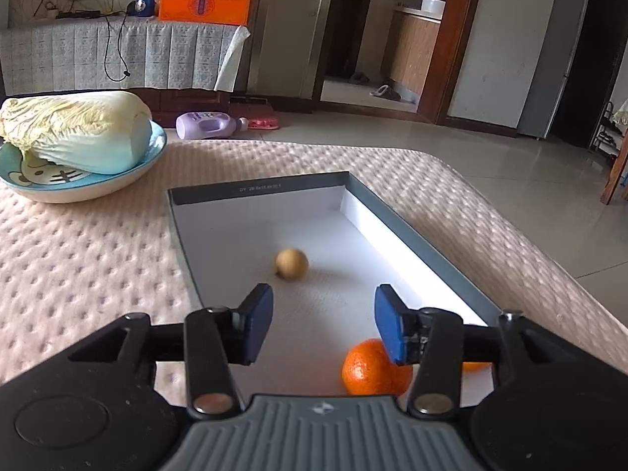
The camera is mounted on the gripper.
**Would cropping away the left half of this picture keep the part of the blue-rimmed plate at (91,187) in view?
1. no 2. yes**
1.

**If the blue-rimmed plate at (91,187) were slid sideways to the farther side edge of the photo, which edge would it reach, left or right?
1. left 2. right**
2.

